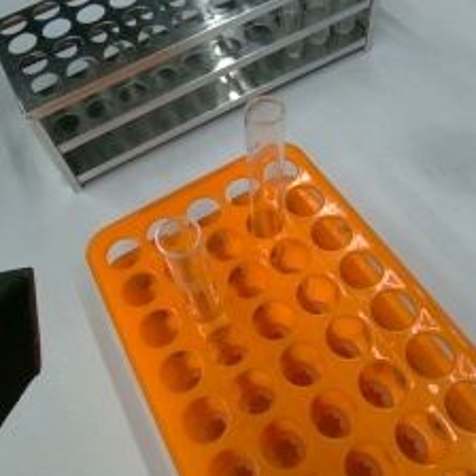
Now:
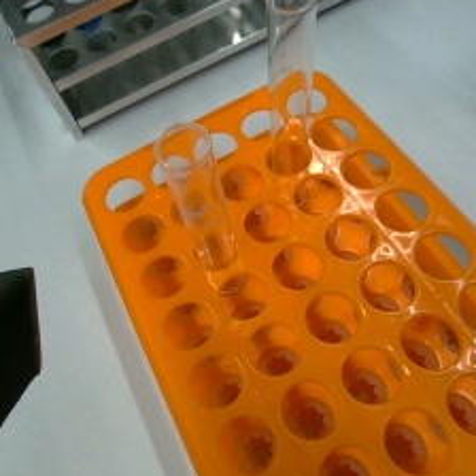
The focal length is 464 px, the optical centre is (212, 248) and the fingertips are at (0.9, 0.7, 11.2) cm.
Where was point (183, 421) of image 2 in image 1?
[178, 455]
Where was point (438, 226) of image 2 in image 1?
[391, 285]
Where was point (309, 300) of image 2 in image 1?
[282, 349]
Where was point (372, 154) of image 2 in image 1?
[337, 219]
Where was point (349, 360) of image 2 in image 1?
[317, 399]
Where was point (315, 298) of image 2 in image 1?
[288, 346]
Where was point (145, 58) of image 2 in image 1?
[139, 121]
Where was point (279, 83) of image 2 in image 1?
[256, 155]
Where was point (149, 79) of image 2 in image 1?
[143, 139]
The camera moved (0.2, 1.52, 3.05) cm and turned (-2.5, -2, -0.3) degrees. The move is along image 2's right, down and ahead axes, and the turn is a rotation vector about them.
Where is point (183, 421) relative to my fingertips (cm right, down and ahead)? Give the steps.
Same point in image 1: (178, 455)
Lens distortion: small, but the parallax is too slight for a reliable depth
Depth ≈ 15.1 cm
Right of the camera = (x - centre x) · depth / focal length = (183 - 212) · 15.1 / 464 = -0.9 cm
Down from the camera = (y - centre y) · depth / focal length = (421 - 248) · 15.1 / 464 = 5.6 cm
From the fingertips = (right, down, depth) - fingertips = (-0.9, 5.6, 15.1) - (0.9, 0.7, 11.2) = (-1.8, 4.9, 3.9) cm
Would closing now pinch that exact spot? no
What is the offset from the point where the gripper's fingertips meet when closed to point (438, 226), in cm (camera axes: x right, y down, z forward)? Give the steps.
Same point in image 1: (391, 285)
Lens distortion: small
Corrected for the turn = (391, 285) rotated by (2.5, 2, 0.3) degrees = (409, 266)
Shift in y = 266 - 226 = 40 px
Pixels from centre = 266 - 248 = 18 px
Depth = (focal length · move down - pixels from centre · move ahead) / shift = (464 · 1.52 - 18 · 3.05) / 40 = (705.28 - 54.9) / 40 = 650.38 / 40 = 16.3 cm
Right of the camera = (x - centre x) · depth / focal length = (438 - 212) · 16.3 / 464 = 7.9 cm
Down from the camera = (y - centre y) · depth / focal length = (226 - 248) · 16.3 / 464 = -0.8 cm
From the fingertips = (right, down, depth) - fingertips = (7.9, -0.8, 16.3) - (0.9, 0.7, 11.2) = (7.0, -1.5, 5.1) cm
Would closing now pinch that exact spot? no
